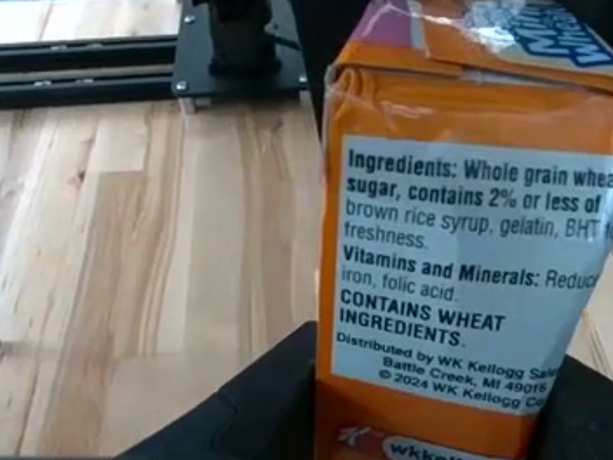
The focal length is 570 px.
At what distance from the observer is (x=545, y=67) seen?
0.213 feet

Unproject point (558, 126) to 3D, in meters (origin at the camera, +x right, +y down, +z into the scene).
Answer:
(0.028, -0.011, 0.060)

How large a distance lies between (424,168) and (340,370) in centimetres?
3.2

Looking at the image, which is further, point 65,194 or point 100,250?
point 65,194

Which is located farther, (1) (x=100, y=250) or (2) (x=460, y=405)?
(1) (x=100, y=250)

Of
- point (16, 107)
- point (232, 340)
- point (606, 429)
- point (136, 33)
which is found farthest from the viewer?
point (136, 33)

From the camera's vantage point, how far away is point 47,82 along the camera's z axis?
0.533 meters

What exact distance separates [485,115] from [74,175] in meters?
0.466

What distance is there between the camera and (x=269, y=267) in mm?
407

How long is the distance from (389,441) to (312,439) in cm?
1.2

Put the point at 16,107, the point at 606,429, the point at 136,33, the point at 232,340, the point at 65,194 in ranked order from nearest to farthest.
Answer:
the point at 606,429, the point at 232,340, the point at 65,194, the point at 16,107, the point at 136,33

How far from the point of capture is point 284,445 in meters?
0.069

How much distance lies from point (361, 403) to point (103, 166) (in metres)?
0.444

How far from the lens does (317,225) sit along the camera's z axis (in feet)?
1.410

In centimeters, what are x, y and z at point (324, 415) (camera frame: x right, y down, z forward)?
(0.3, 2.8, 8.4)

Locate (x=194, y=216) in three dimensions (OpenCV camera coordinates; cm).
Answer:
(-8.4, -0.9, 44.2)

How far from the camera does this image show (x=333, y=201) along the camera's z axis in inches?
2.68

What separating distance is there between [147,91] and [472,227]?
1.662ft

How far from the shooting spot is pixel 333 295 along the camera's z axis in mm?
74

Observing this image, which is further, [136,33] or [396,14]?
[136,33]

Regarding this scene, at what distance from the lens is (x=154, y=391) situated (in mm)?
353

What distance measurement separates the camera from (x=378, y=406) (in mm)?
80
